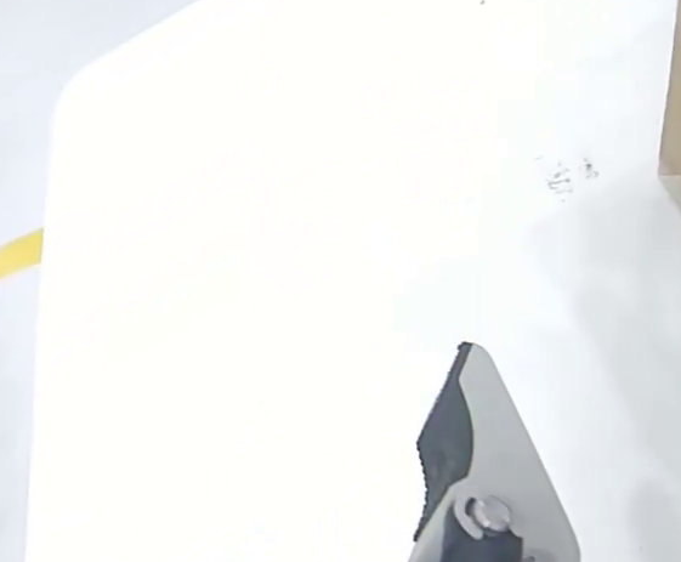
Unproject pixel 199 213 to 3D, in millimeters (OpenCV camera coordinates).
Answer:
(-106, -54, 446)

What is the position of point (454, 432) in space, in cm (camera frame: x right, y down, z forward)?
(2.0, 2.7, 11.1)

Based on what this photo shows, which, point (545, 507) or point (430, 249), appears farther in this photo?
point (430, 249)

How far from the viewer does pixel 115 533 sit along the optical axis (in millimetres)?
378

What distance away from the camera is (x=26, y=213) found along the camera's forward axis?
141.9cm

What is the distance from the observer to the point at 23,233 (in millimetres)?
1397

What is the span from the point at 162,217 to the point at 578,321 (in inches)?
11.58

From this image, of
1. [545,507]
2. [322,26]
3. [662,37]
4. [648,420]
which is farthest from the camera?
[322,26]

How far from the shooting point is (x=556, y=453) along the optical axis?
1.043 feet

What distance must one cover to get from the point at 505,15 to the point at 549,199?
0.434 ft

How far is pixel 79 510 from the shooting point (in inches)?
15.46

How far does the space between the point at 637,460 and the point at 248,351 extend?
0.22 meters

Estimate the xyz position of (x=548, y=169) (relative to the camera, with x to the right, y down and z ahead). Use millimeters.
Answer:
(111, -61, 368)

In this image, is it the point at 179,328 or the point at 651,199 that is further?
the point at 179,328

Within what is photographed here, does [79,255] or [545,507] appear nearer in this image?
[545,507]

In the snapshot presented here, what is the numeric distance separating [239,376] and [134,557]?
0.15 m

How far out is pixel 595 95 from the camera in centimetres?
37.3

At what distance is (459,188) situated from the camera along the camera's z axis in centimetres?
38.2

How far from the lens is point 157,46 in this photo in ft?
1.74

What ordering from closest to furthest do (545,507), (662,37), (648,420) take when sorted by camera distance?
1. (545,507)
2. (648,420)
3. (662,37)

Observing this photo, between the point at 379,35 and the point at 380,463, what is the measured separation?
29.3 cm

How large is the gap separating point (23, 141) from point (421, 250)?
153.3 centimetres

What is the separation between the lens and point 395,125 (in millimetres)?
412
